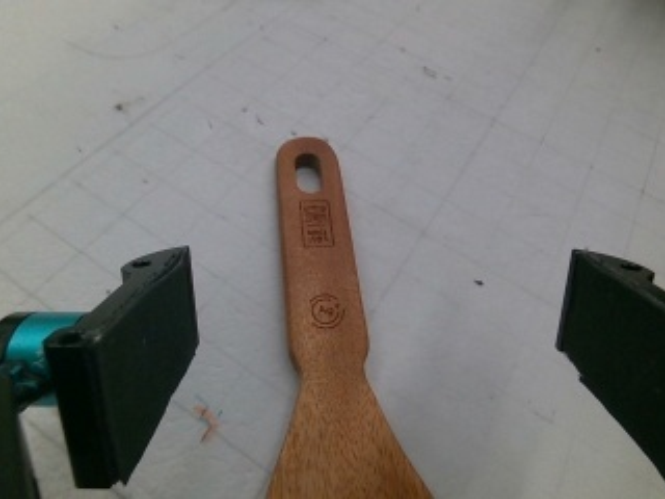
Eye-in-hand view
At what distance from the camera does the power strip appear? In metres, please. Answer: not in the image
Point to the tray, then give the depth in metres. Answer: not in the image
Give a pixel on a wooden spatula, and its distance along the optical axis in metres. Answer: column 325, row 344, 0.137 m
